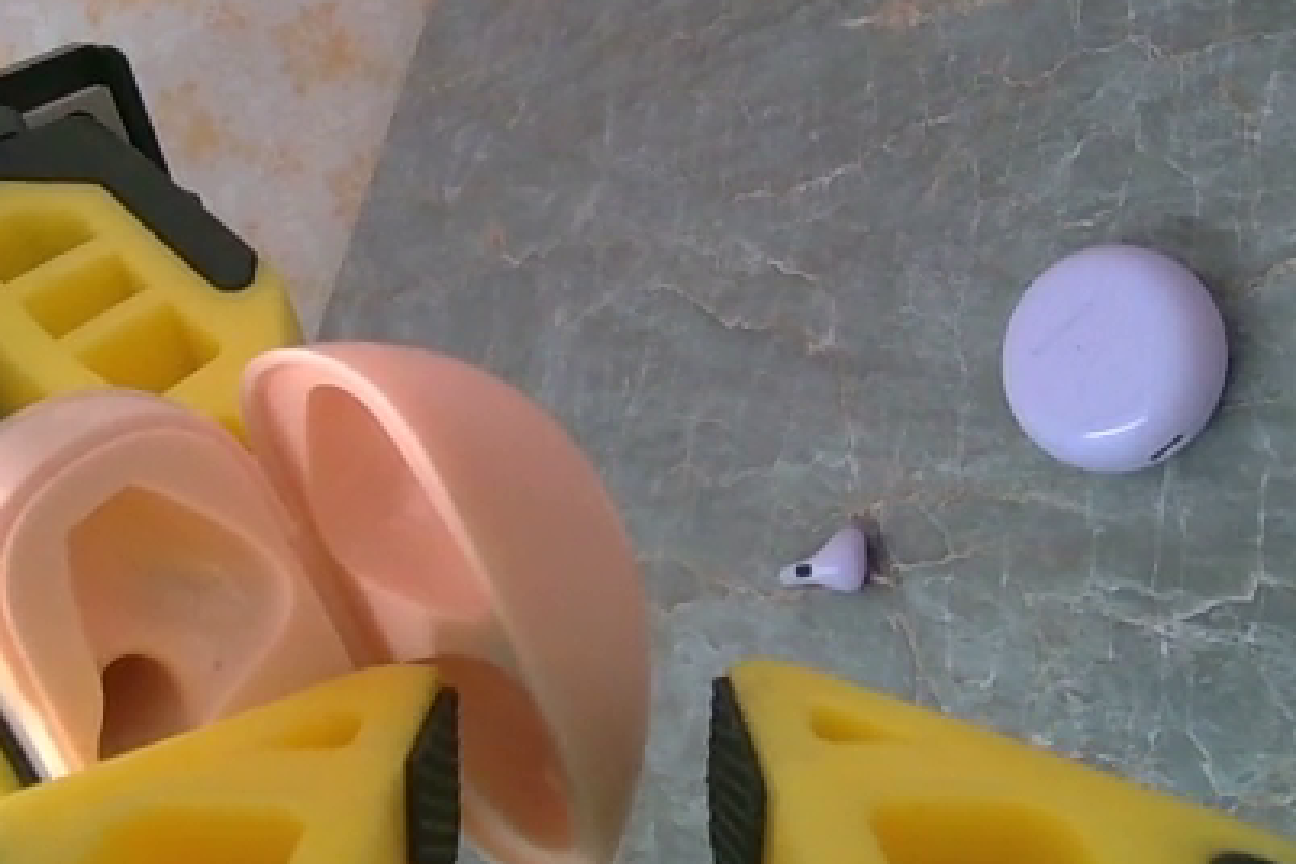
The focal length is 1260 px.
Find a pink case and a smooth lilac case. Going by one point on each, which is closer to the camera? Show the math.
Pink case: pixel (149, 575), depth ≈ 8.8 cm
Smooth lilac case: pixel (1117, 343), depth ≈ 26.3 cm
Comparison: 8.8 < 26.3
Closer to the camera: pink case
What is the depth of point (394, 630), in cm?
9.2
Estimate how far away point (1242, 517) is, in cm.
25.1
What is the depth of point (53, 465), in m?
0.08
